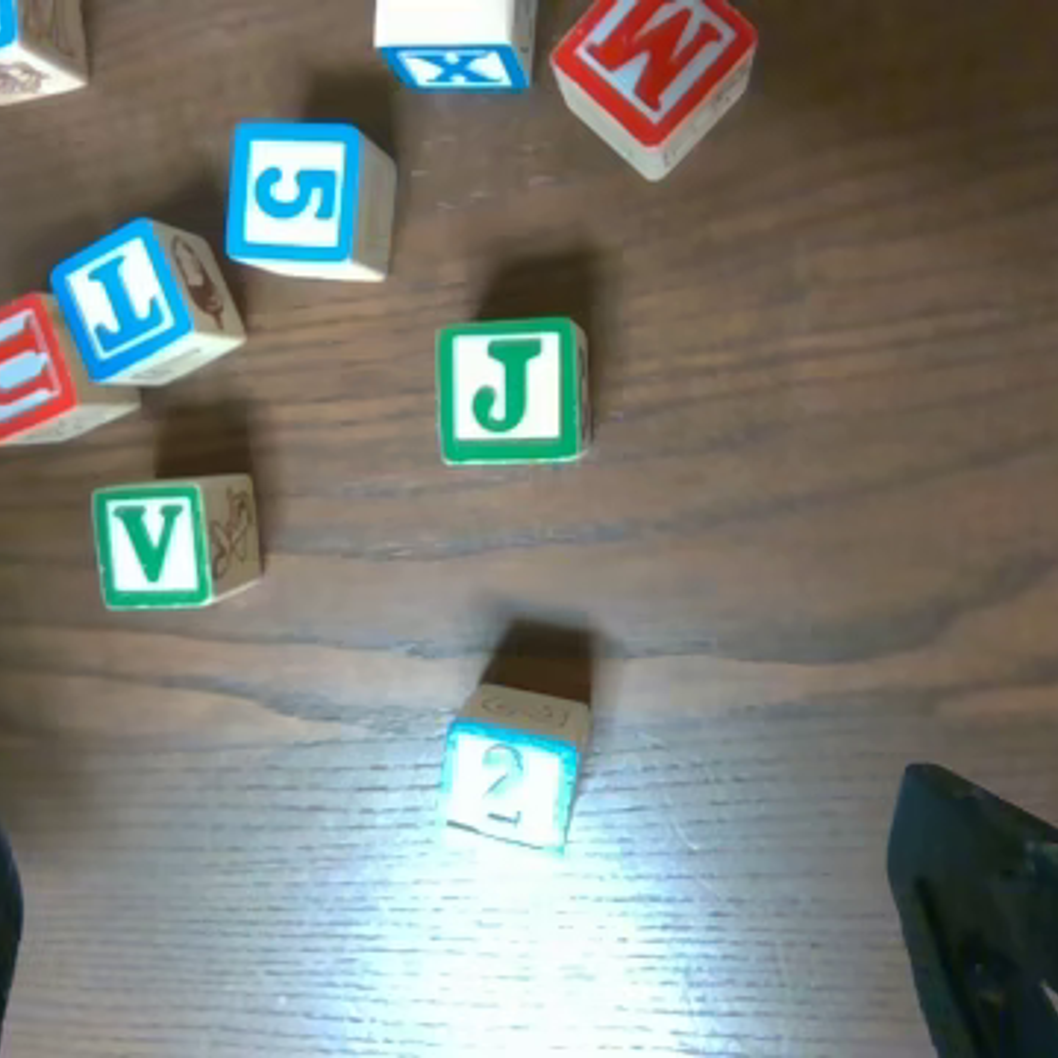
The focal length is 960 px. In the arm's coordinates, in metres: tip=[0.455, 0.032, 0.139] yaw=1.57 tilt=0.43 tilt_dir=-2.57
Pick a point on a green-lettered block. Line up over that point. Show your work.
Green-lettered block: pixel (515, 409)
Spot straight below the gripper: (572, 628)
Error right in the picture: about -0.009 m
Error up in the picture: about 0.052 m
Picture right, in the arm's axes = (cos(yaw), sin(yaw)) = (cos(1.57), sin(1.57)) = (0.001, 1.000)
Picture up, in the arm's axes = (-sin(yaw), cos(yaw)) = (-1.000, 0.001)
Move = error right * picture right + error up * picture up = -0.009 * (0.001, 1.000) + 0.052 * (-1.000, 0.001) = (-0.052, -0.009) m
Target = tip + move = (0.455, 0.032) + (-0.052, -0.009) = (0.403, 0.023) m
Length of the move = sqrt((-0.052)^2 + (-0.009)^2) = 0.053 m
Lined up before moving (within 0.02 m)? 0.053 >= 0.02, so no
